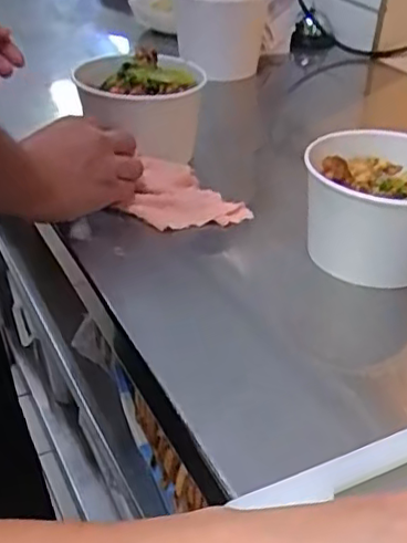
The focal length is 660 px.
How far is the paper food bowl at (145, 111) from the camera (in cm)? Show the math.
Edge pixels: (72, 80), (206, 80)
True size ≈ 14.1 cm
Size in pixels = 206 − 72 = 134 px
Depth = focal length × true size / size in pixels = 660 × 14.1 / 134 = 69.4 cm
